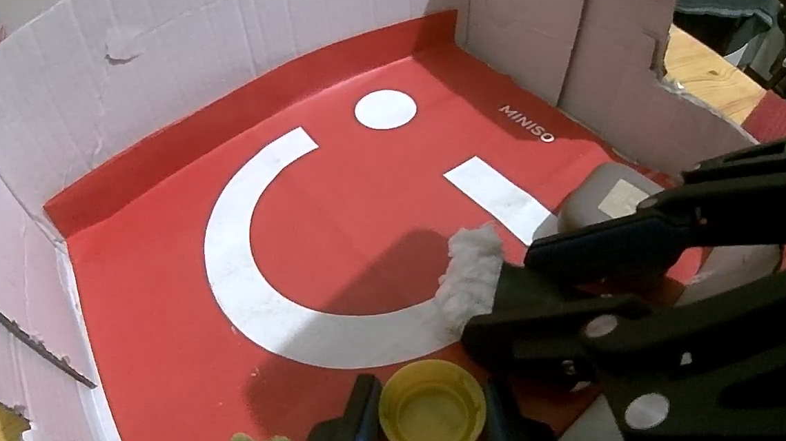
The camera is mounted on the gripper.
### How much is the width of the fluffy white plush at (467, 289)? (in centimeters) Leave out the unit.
1.7

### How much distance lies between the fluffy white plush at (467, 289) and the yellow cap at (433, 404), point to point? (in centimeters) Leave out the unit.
3.6

